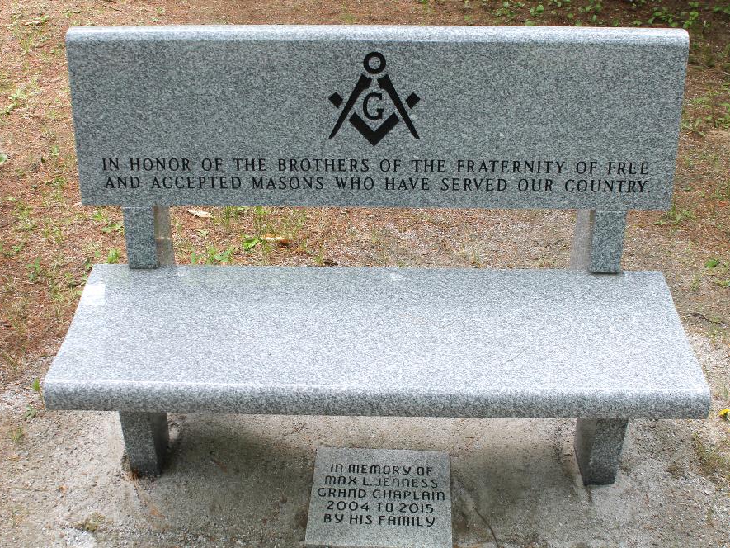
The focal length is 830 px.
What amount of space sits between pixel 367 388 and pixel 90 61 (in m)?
1.51

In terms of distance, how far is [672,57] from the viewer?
2.87m

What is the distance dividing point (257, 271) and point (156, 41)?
92 centimetres

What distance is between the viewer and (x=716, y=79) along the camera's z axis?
6.55 meters

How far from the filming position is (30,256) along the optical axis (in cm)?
442

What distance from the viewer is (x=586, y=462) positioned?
3112 millimetres

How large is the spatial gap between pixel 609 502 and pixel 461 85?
1.62m

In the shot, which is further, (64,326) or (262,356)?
(64,326)

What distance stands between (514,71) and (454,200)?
1.67 ft

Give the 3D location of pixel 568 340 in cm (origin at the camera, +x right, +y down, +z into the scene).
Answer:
(69, 22, 280)

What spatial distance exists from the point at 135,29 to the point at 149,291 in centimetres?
94

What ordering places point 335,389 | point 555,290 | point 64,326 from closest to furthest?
point 335,389 < point 555,290 < point 64,326

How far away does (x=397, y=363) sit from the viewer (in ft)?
8.86

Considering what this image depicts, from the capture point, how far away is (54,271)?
14.2 ft

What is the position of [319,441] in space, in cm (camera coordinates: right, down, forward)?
(-18, 68, 335)

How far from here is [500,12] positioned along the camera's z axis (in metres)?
7.64

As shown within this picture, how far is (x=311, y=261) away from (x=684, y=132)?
2954 millimetres

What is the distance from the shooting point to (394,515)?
2937 mm

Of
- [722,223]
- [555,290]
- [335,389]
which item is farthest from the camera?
[722,223]

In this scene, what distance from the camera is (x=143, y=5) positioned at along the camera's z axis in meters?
7.29

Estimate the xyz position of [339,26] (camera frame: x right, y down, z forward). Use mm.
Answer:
(-91, -884, 2962)
